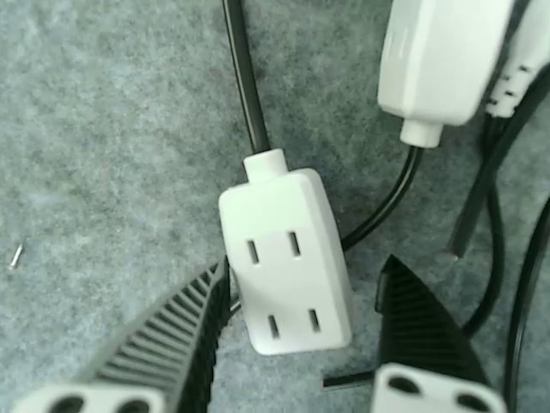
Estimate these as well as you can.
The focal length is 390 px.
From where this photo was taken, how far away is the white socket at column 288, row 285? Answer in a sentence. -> The range from the camera to the white socket at column 288, row 285 is 3.8 inches.
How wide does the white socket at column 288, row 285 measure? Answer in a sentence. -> The white socket at column 288, row 285 measures 1.1 inches across.
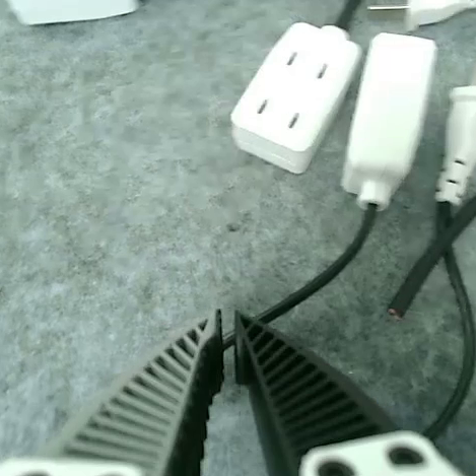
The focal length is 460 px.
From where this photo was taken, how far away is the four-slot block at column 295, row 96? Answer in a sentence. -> The range from the camera to the four-slot block at column 295, row 96 is 5.6 inches.
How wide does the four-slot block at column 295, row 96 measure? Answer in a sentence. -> The four-slot block at column 295, row 96 measures 1.1 inches across.
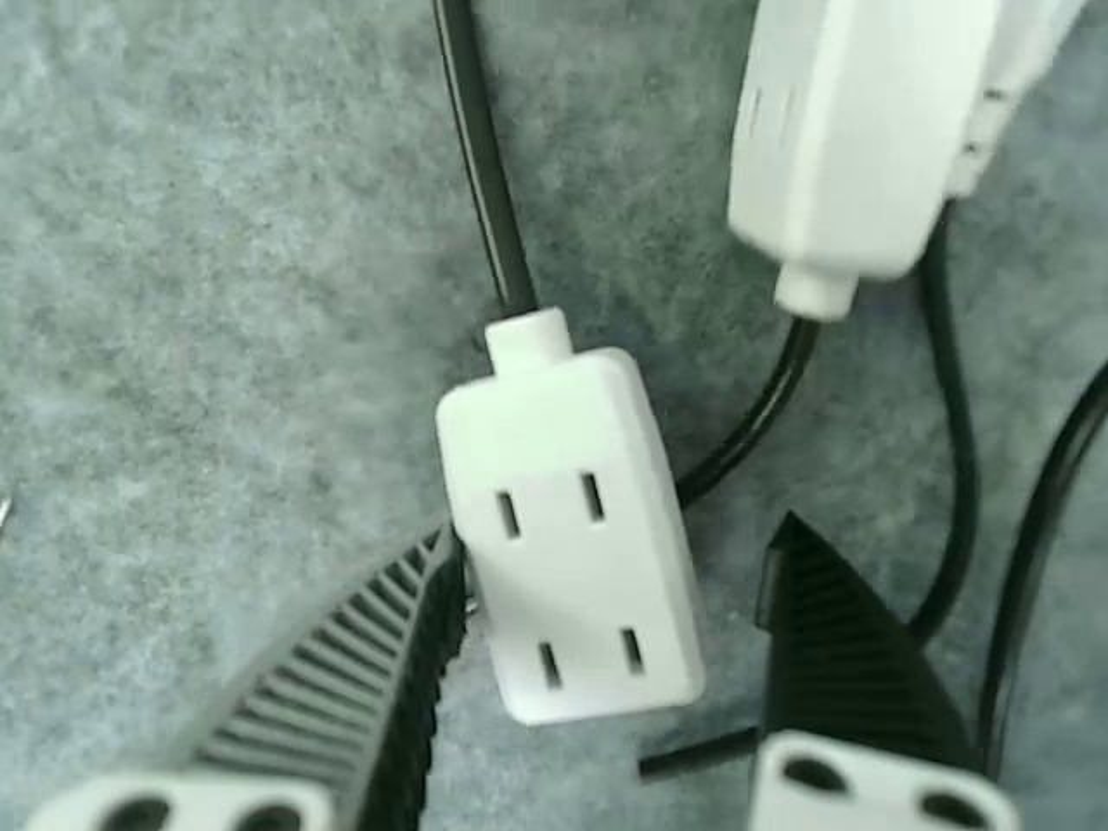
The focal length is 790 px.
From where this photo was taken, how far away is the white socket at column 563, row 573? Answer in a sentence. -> The range from the camera to the white socket at column 563, row 573 is 3.9 inches.
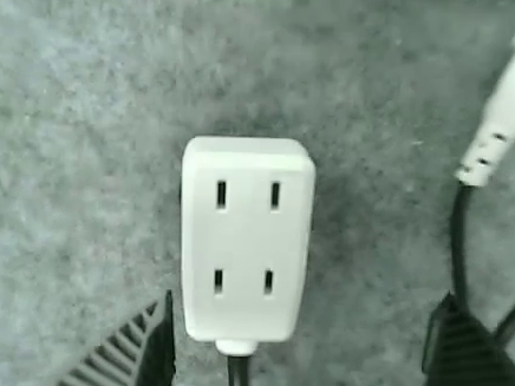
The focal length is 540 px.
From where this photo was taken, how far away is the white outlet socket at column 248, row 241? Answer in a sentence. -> The range from the camera to the white outlet socket at column 248, row 241 is 4.3 inches.
